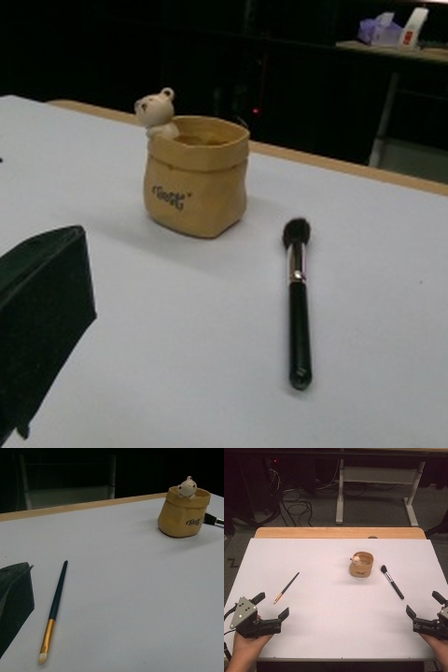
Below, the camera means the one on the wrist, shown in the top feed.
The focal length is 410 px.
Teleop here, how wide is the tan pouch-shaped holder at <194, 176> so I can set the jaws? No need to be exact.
75 mm
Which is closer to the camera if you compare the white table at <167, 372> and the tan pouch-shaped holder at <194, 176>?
the white table
